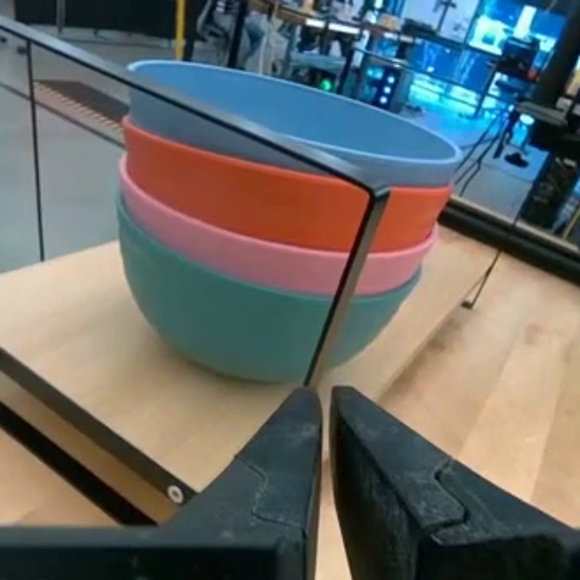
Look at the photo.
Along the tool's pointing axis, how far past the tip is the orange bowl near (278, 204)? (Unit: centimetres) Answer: 10.4 centimetres or so.
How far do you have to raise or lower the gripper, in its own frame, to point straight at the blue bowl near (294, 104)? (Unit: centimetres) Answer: It's 6.1 centimetres up.
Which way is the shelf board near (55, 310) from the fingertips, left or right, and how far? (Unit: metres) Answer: From here, 0.124 metres left.
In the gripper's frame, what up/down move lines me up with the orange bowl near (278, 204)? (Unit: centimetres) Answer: Move 2.6 centimetres up.
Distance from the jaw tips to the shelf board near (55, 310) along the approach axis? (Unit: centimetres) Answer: Still 17.9 centimetres.
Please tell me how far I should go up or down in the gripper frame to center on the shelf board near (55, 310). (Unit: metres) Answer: Go 0.038 metres down.
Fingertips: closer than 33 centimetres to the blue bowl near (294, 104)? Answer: yep
